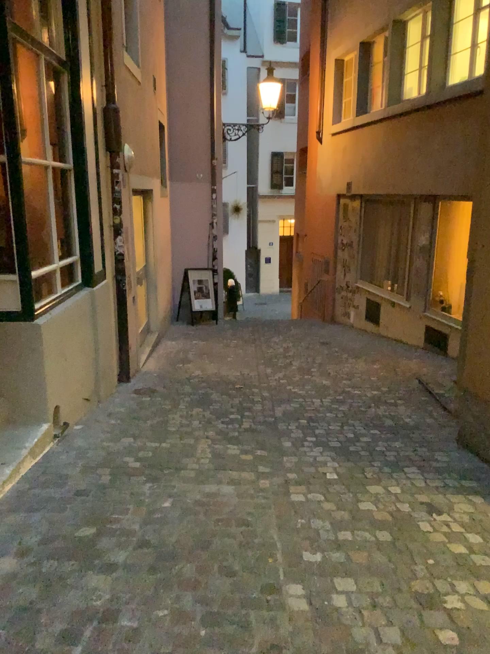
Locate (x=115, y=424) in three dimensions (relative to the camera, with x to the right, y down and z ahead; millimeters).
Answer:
(-1006, 812, 4223)

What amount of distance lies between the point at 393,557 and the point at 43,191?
3.09 metres

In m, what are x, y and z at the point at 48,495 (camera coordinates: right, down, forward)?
(-1.05, 0.95, 2.92)

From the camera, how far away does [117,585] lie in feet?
7.15

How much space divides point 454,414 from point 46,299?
11.2 ft

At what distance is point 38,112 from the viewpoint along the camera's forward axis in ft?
11.9

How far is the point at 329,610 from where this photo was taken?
2098 mm

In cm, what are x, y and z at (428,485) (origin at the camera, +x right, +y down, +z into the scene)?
(110, 99, 323)

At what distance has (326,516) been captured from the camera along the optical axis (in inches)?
112

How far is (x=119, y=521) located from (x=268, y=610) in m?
0.94

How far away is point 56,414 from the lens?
3.88m

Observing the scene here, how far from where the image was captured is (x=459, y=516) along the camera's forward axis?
112 inches

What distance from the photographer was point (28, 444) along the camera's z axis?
3443 mm

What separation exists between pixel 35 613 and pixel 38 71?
3288 millimetres

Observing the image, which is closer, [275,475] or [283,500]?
[283,500]

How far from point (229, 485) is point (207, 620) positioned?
120cm

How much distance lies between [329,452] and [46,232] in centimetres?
251

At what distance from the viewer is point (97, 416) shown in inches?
173

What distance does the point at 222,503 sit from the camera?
116 inches
